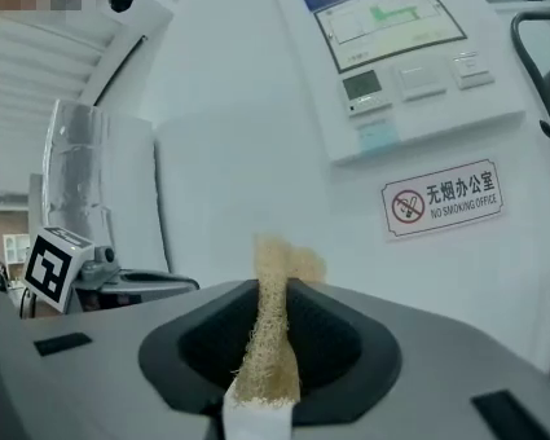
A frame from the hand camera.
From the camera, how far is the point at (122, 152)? approximately 51.7 centimeters
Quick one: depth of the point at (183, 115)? approximately 57.8 centimeters
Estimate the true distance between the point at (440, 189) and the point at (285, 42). approximately 52.3 centimeters
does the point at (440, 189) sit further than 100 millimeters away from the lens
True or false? true
